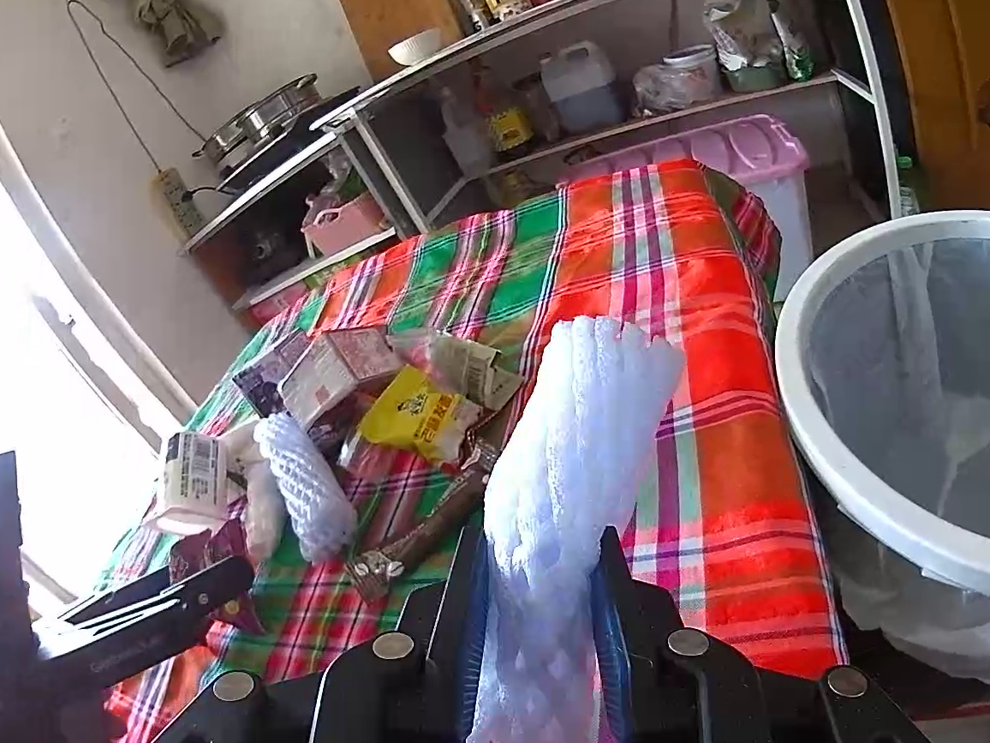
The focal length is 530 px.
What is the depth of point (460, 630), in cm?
8.4
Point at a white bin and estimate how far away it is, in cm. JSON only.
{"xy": [910, 334], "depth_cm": 26.6}
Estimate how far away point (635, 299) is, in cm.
29.7
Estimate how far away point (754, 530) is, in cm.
16.7
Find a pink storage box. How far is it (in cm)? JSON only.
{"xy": [330, 230], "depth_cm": 112.4}
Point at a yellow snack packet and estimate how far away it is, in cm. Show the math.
Position in the image: (420, 419)
Edge pixels: (405, 449), (436, 387)
Size in the image = √((436 - 405)² + (449 - 387)²) = 69 px
Physical size ≈ 3.5 cm
Distance from the camera = focal length × physical size / size in the image = 530 × 3.5 / 69 = 26.9 cm
